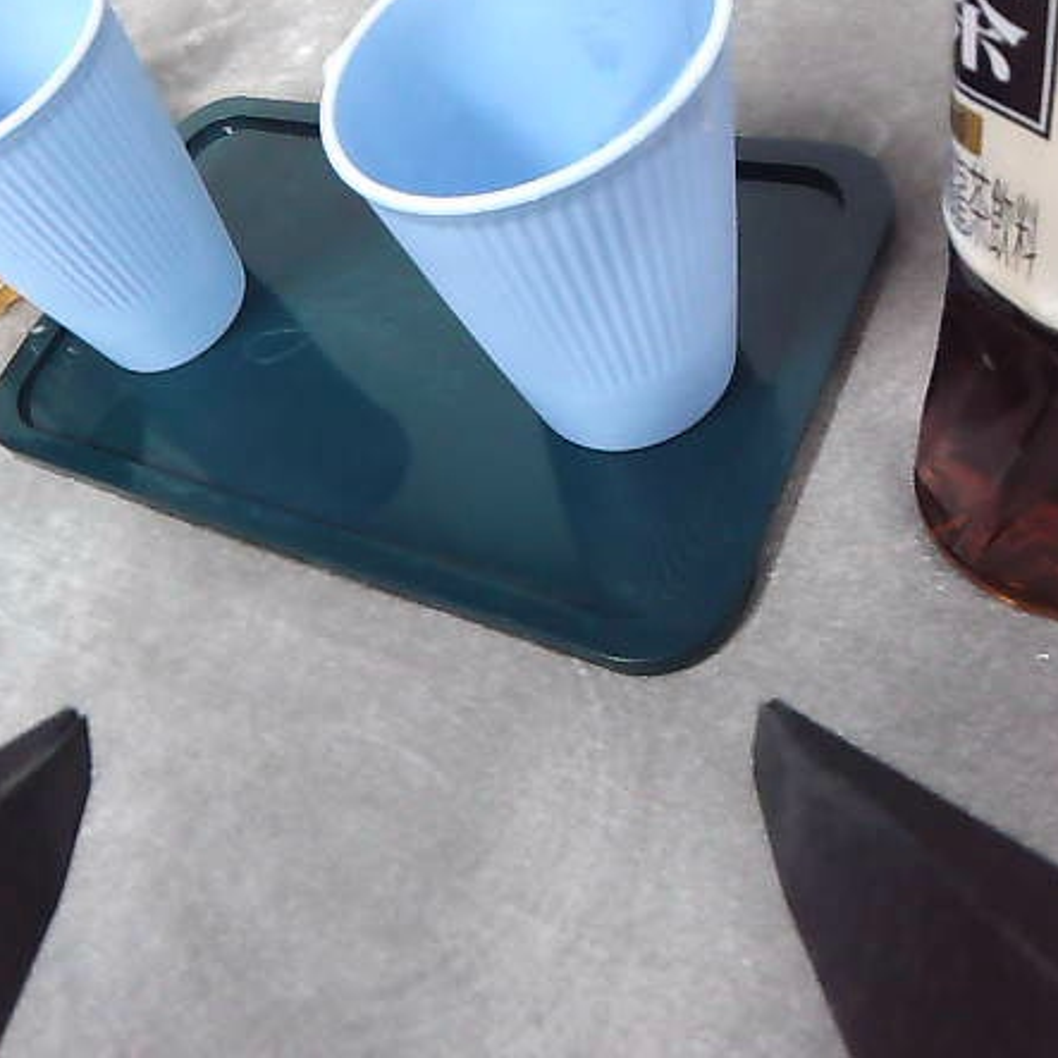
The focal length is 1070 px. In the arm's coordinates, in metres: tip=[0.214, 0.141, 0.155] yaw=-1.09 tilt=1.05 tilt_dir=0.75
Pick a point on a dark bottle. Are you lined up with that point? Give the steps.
Dark bottle: at (1054, 273)
Where the gripper would land if lowered vertically: (679, 972)
Offset right in the picture ≈ 0.083 m
Offset up in the picture ≈ 0.059 m
Picture right, in the arm's axes = (cos(yaw), sin(yaw)) = (cos(-1.09), sin(-1.09)) = (0.462, -0.887)
Picture up, in the arm's axes = (-sin(yaw), cos(yaw)) = (0.887, 0.462)
Move = offset right · picture right + offset up · picture up = 0.083 · (0.462, -0.887) + 0.059 · (0.887, 0.462) = (0.091, -0.046) m
New position = tip + move = (0.214, 0.141) + (0.091, -0.046) = (0.305, 0.095) m
Distance to move = √(0.091² + (-0.046)²) = 0.102 m
Lined up (within 0.02 m)? 0.102 ≥ 0.02, so no
